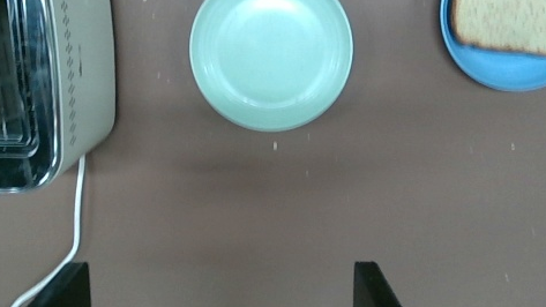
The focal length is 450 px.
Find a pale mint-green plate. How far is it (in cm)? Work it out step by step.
Position in the image: (273, 39)
Opposite edges: (191, 48), (352, 48)
Apparent size = 352 - 191 = 161 px
Real size ≈ 19.9 cm
Depth = focal length · real size / apparent size = 450 · 19.9 / 161 = 55.6 cm
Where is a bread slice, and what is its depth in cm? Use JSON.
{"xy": [510, 5], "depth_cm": 52.8}
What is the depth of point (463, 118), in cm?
58.3
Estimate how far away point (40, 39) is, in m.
0.40
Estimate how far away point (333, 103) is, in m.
0.58
